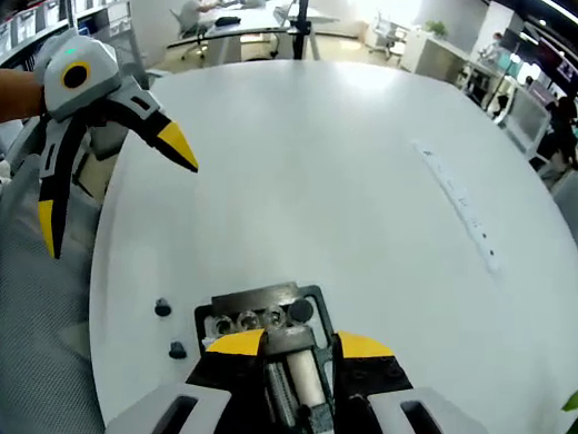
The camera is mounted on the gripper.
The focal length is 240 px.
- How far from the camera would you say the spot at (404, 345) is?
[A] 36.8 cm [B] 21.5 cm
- B
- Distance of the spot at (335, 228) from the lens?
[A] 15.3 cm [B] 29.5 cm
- B
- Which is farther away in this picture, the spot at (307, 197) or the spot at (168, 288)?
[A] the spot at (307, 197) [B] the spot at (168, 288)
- A
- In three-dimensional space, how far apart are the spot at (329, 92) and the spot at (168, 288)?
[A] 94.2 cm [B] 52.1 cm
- B
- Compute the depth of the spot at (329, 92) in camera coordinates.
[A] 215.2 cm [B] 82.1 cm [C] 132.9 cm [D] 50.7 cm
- D
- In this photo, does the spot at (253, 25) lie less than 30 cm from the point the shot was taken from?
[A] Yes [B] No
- B
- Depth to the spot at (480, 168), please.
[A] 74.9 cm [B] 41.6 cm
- B
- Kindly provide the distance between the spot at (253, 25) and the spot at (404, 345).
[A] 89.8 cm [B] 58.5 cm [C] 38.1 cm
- A
